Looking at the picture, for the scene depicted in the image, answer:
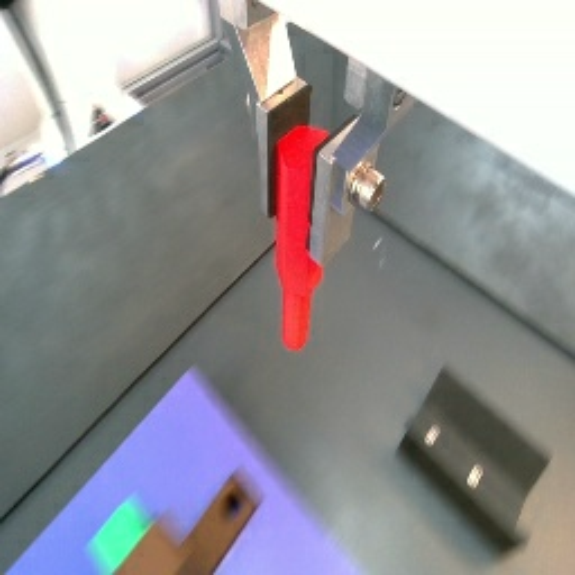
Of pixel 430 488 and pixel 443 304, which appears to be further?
pixel 443 304

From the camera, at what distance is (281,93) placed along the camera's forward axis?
136 millimetres

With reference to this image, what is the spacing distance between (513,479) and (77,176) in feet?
1.78

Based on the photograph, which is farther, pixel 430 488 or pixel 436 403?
pixel 436 403

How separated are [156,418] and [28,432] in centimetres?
14.6

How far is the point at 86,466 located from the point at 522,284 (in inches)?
22.46

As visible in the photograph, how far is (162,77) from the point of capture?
86.4 centimetres

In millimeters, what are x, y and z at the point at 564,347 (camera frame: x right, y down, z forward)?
(365, 55, 447)

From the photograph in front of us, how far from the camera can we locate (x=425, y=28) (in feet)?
0.21

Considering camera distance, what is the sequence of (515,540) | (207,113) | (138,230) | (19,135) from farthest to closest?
(19,135)
(207,113)
(138,230)
(515,540)

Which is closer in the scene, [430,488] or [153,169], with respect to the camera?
[430,488]

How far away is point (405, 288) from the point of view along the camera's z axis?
1.660ft

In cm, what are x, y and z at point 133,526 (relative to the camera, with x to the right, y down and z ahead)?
(-11.1, 13.4, 26.2)

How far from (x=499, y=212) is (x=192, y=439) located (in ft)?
1.50

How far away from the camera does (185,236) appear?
471 millimetres

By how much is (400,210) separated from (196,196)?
1.032ft

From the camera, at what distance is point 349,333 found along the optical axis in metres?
0.47

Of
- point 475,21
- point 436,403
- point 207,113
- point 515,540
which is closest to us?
point 475,21

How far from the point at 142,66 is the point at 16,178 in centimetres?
42.5

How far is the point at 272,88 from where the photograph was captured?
132mm

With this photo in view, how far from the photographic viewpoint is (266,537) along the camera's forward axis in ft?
1.00

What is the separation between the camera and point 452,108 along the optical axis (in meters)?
0.07

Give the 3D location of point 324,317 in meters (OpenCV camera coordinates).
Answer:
(0.060, 0.029, 0.485)
